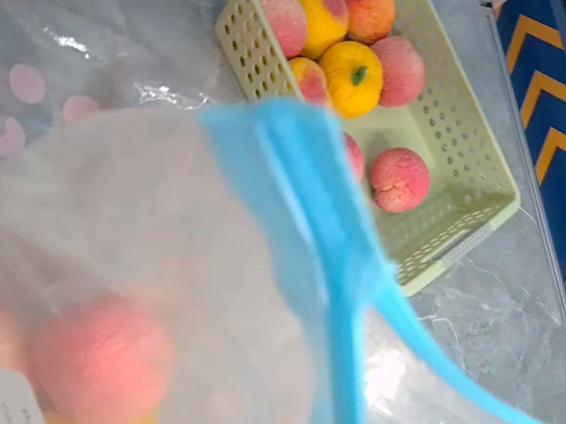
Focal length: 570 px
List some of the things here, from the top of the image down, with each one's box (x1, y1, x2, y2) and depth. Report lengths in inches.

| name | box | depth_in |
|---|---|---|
| red peach | [371, 36, 426, 107] | 22.6 |
| yellow peach | [320, 40, 383, 119] | 20.9 |
| red peach | [369, 148, 431, 212] | 21.6 |

